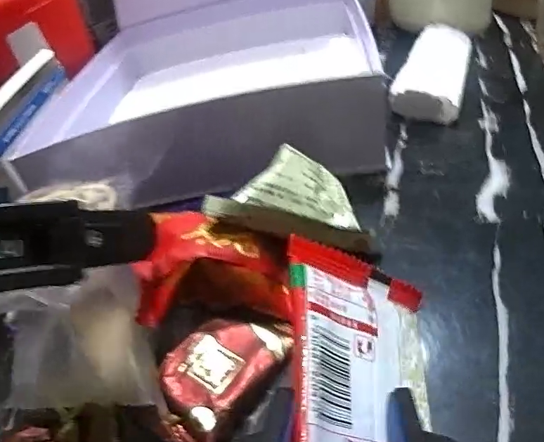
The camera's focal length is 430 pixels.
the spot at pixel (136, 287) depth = 156 mm.
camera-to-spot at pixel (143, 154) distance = 229 mm.
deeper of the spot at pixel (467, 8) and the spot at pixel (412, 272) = The spot at pixel (467, 8).
